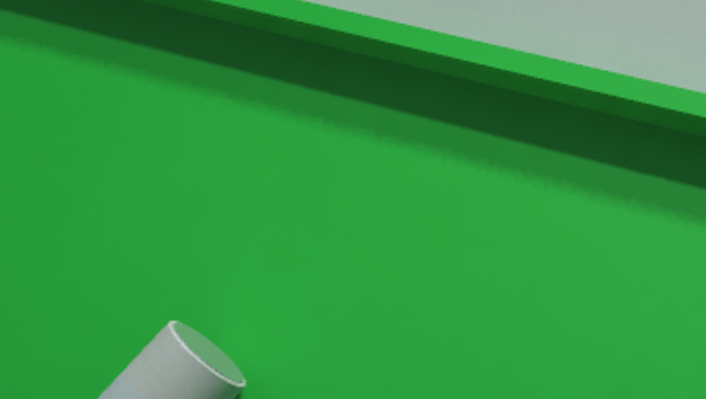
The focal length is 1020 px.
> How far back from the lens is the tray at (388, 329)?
About 15.3 cm
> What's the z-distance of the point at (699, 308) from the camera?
About 13.7 cm
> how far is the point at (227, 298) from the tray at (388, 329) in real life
About 2.7 cm
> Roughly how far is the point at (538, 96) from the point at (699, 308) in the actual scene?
About 4.1 cm
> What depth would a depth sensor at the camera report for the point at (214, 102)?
About 17.5 cm
